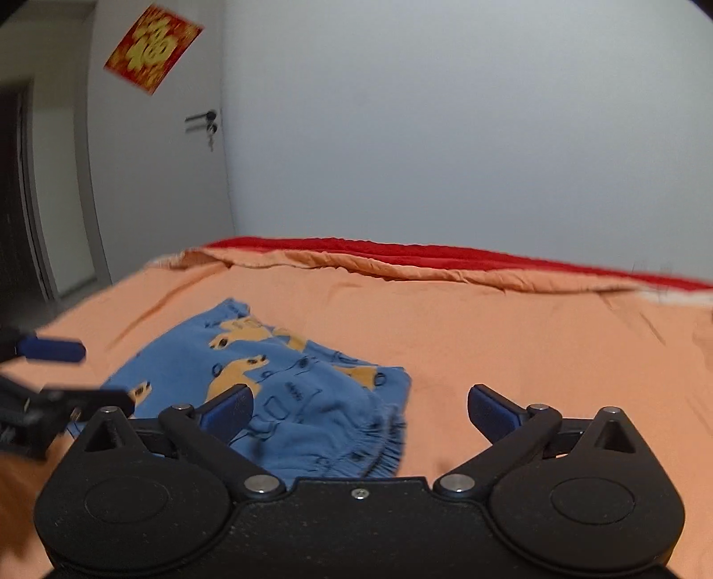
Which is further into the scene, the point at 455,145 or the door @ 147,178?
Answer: door @ 147,178
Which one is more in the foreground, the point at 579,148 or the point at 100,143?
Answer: point at 579,148
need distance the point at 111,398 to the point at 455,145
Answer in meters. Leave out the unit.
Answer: 1.358
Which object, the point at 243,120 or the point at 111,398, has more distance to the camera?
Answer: point at 243,120
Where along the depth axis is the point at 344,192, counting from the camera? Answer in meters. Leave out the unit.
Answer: 1.398
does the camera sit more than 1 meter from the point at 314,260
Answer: no
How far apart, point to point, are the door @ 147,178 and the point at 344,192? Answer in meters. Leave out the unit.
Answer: 1.044
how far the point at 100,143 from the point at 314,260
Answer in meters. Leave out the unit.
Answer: 1.713
